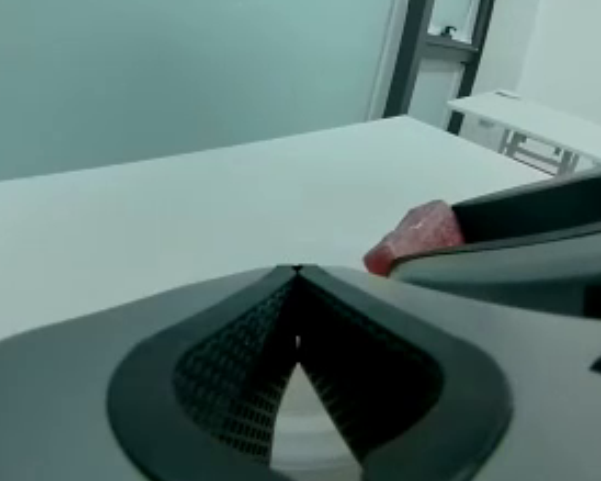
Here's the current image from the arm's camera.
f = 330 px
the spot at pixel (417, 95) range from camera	1360 millimetres
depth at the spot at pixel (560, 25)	1734 millimetres
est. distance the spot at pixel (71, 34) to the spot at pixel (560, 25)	2955 millimetres
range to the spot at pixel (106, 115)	529 millimetres
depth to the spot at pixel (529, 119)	895 millimetres
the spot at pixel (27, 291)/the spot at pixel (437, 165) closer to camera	The spot at pixel (27, 291)
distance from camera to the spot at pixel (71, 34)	394 millimetres
